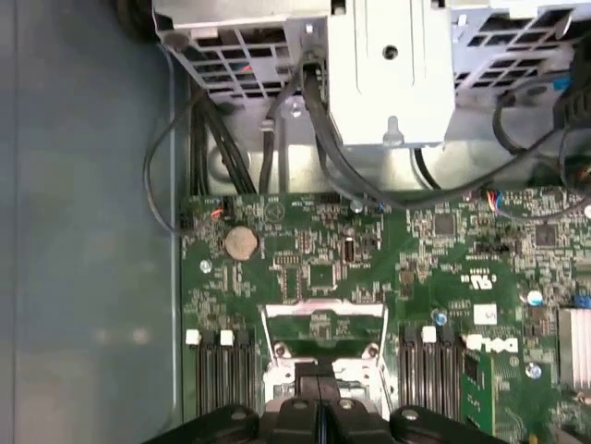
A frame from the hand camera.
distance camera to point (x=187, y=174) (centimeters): 24.4
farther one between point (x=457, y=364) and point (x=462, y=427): point (x=457, y=364)
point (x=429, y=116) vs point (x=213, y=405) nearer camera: point (x=429, y=116)
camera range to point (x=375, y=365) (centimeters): 21.3
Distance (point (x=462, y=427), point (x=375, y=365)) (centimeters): 12.3
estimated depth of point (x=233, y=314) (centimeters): 22.8
